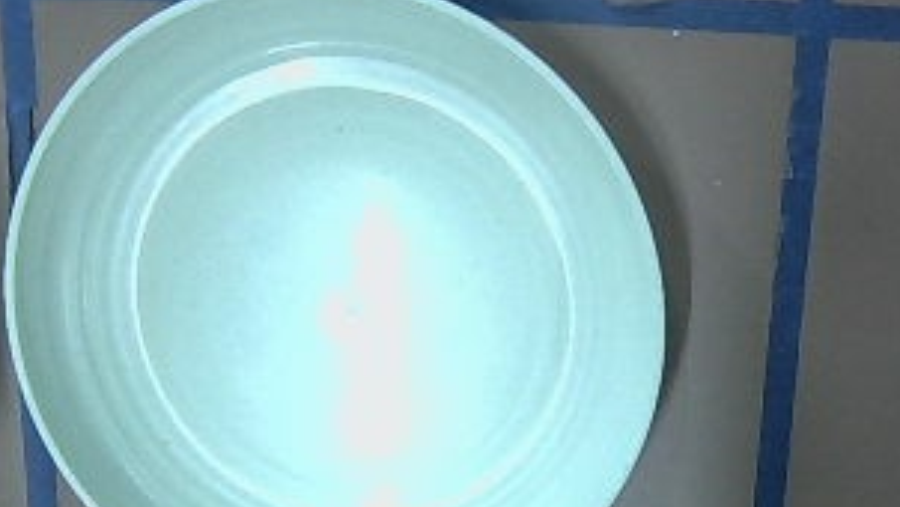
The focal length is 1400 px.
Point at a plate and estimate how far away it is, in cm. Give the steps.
Position in the image: (335, 275)
Opposite edges: (7, 304), (660, 304)
Apparent size = 660 - 7 = 653 px
Physical size: about 19.4 cm
Depth = focal length * physical size / apparent size = 1400 * 19.4 / 653 = 41.6 cm
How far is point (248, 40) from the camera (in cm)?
39.9
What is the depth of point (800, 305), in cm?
42.9
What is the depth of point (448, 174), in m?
0.416
